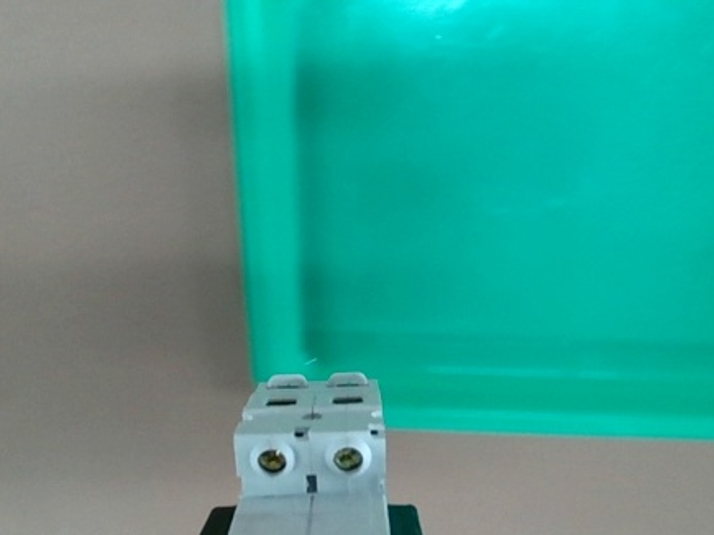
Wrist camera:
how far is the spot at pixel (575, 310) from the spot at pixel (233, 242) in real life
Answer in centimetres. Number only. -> 20.0
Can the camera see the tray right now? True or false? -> True
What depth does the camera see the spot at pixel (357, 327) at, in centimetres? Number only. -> 37.9
